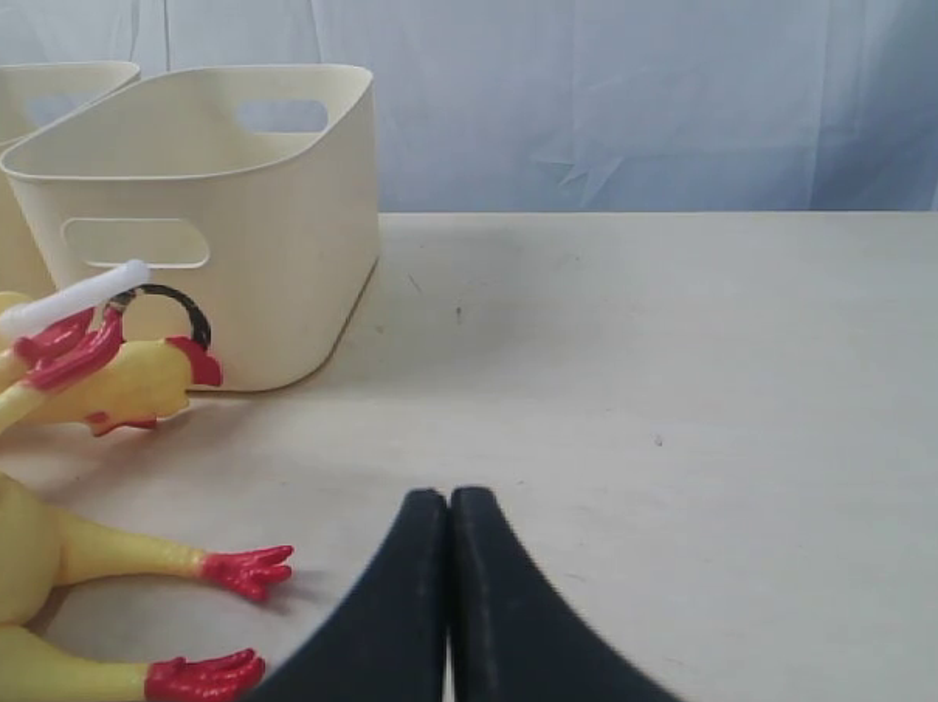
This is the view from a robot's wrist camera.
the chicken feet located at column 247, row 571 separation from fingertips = 23.9 centimetres.
